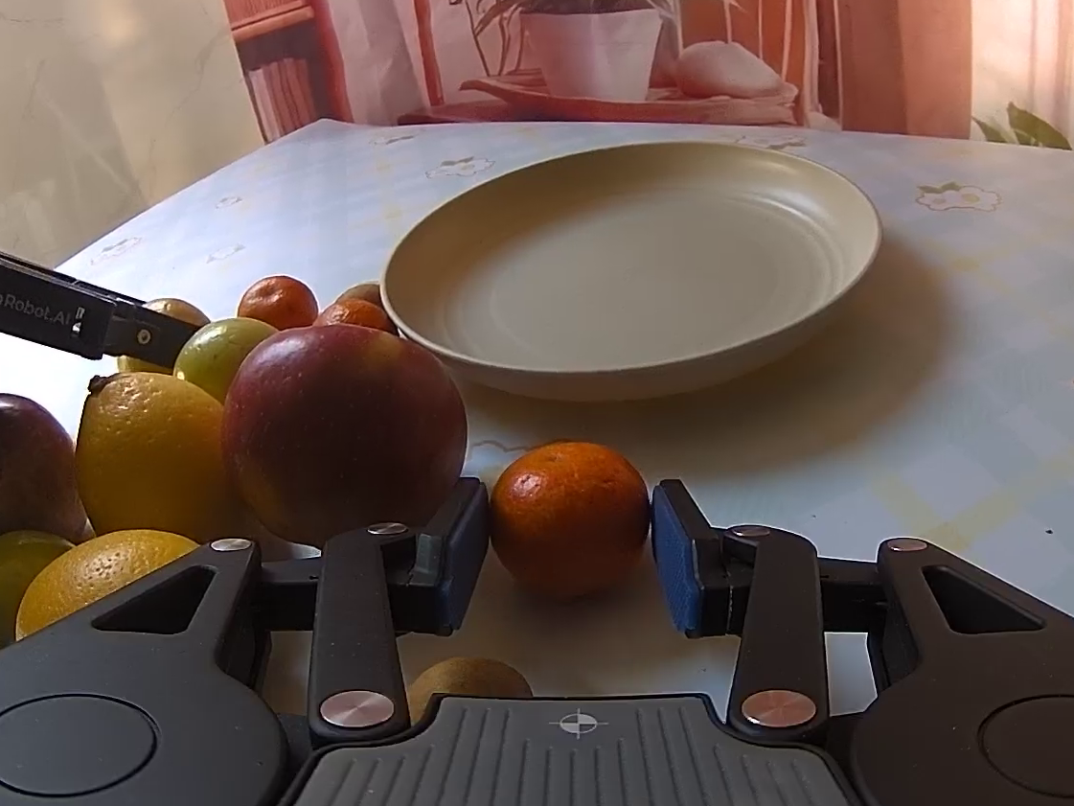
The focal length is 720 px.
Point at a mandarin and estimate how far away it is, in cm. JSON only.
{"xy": [568, 517], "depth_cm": 13.3}
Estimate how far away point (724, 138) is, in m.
0.44
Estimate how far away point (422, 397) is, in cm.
16.6
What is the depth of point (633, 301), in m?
0.28
